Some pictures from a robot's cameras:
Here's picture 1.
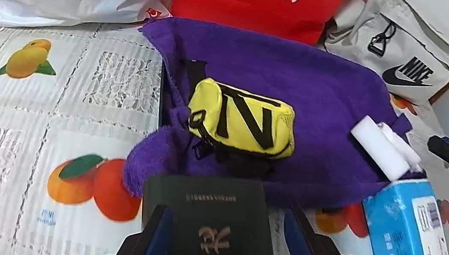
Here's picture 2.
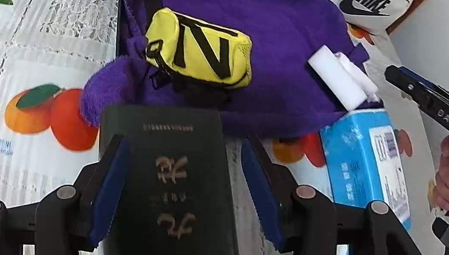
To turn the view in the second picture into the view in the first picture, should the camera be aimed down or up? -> up
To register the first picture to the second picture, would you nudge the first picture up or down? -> up
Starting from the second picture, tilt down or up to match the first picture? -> up
